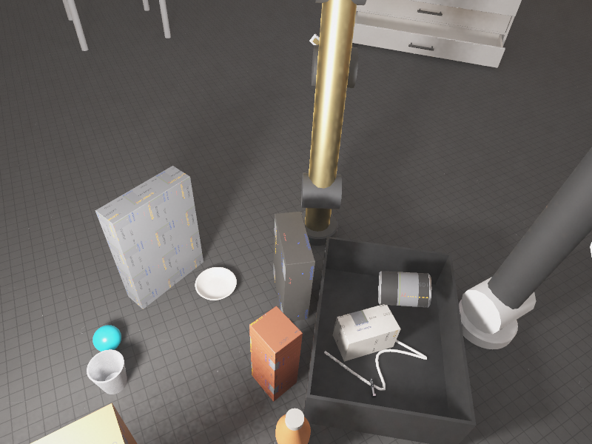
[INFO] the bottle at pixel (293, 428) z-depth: 26.9 inches.
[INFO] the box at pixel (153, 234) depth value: 36.4 inches.
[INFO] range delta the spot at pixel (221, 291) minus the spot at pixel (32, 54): -32.8 inches.
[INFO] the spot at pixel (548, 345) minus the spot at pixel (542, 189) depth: -16.0 inches.
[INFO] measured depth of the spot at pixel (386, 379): 36.6 inches.
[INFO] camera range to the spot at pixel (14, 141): 57.2 inches.
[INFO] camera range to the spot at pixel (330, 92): 37.1 inches.
